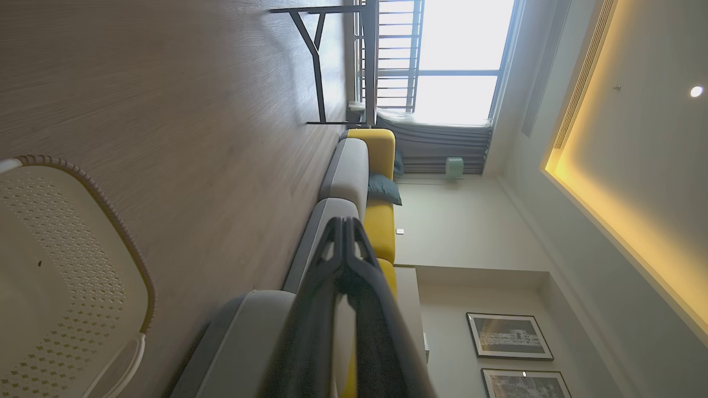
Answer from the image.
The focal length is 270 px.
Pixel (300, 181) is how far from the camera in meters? about 1.62 metres
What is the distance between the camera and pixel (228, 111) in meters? about 0.87 metres
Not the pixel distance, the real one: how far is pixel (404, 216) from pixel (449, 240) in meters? about 0.56 metres
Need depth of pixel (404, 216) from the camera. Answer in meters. about 3.07 metres
